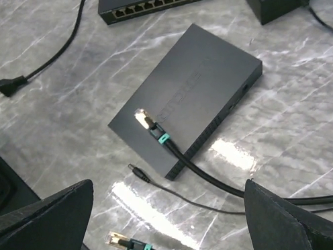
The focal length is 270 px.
Query: The flat black switch at 198,76: how wide?
Result: 10.2 cm
Query: What's your best estimate of how long the flat black switch at 198,76 is?
Result: 15.7 cm
